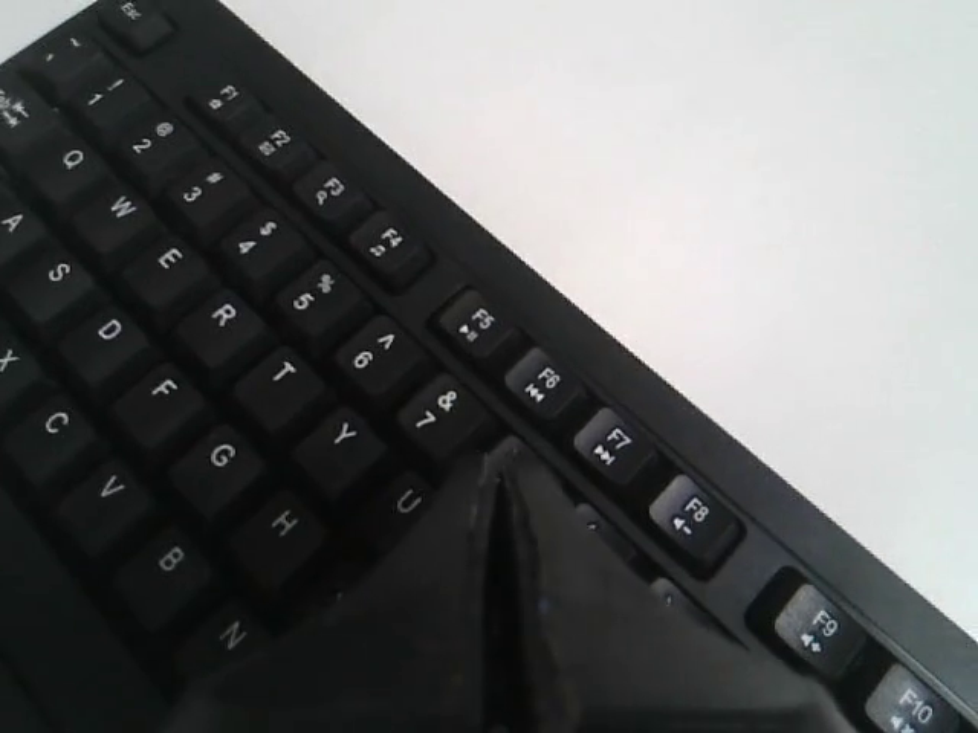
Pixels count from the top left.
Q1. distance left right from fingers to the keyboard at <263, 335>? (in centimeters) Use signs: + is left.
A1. +4.8

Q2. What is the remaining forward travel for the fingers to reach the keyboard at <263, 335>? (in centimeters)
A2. 4.7

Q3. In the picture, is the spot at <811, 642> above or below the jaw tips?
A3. below

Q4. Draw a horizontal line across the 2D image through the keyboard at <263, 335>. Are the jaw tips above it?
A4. no

